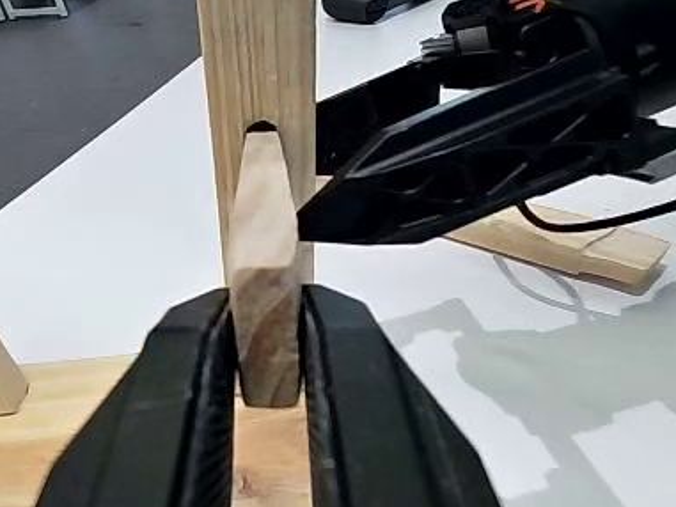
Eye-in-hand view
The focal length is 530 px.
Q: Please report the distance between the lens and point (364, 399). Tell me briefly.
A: In this image, the depth of point (364, 399) is roughly 6.7 centimeters.
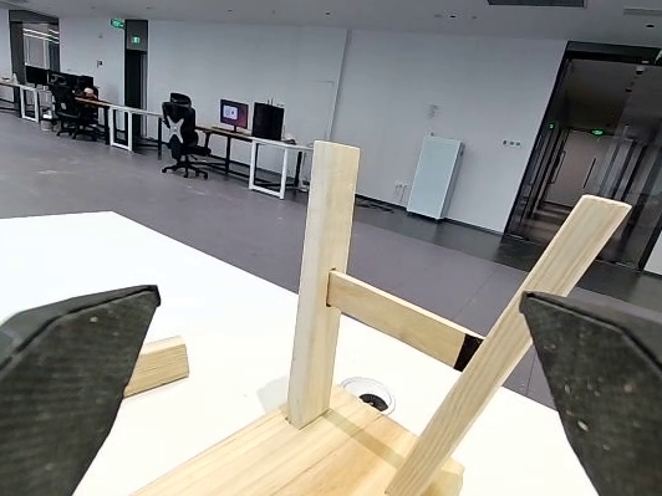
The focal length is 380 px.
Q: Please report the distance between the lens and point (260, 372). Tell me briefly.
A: In this image, the depth of point (260, 372) is roughly 37.7 centimeters.
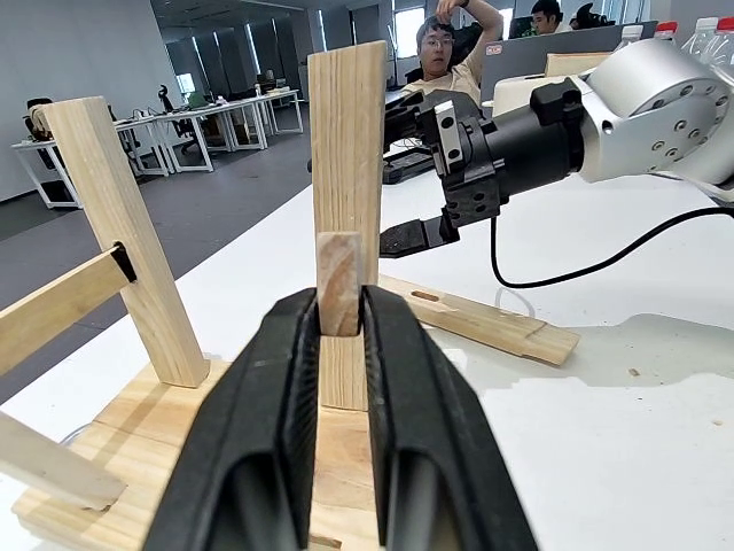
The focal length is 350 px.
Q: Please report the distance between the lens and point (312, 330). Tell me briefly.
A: In this image, the depth of point (312, 330) is roughly 8.4 centimeters.
